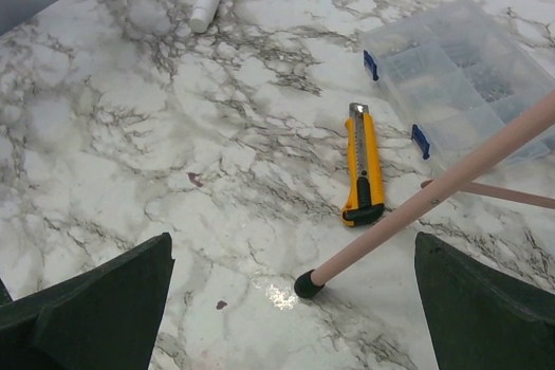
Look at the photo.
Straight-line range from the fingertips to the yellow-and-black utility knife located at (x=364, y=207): 22.9 cm.
